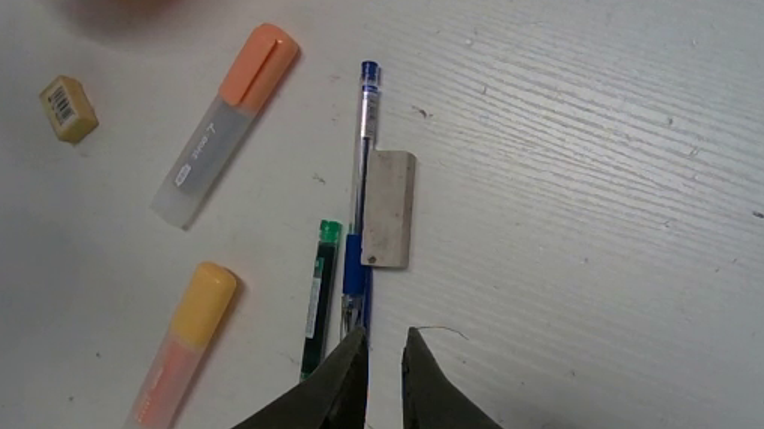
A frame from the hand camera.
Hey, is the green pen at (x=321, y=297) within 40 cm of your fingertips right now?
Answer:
Yes
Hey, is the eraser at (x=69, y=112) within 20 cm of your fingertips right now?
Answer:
No
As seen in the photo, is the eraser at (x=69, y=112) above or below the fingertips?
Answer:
Above
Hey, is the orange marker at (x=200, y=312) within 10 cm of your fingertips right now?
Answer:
No
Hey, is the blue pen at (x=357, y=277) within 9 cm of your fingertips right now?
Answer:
No
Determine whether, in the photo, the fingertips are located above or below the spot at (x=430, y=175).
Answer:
Below
